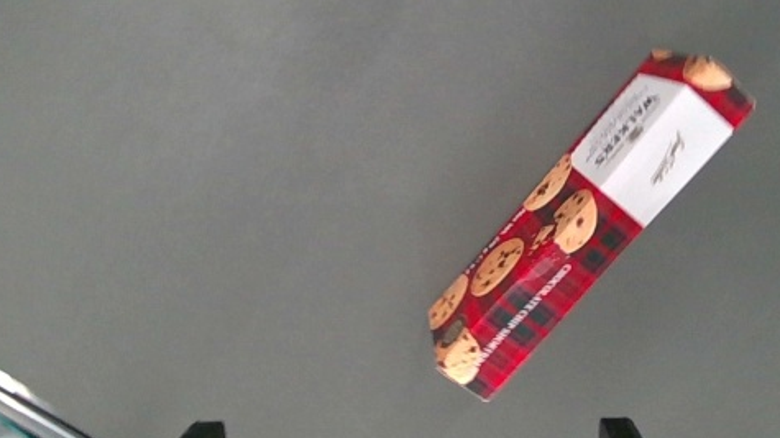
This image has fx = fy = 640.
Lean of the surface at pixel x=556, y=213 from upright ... 3 degrees
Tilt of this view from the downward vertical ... 16 degrees
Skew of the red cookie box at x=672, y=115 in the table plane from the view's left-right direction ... 52 degrees
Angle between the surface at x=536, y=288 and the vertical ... 87 degrees
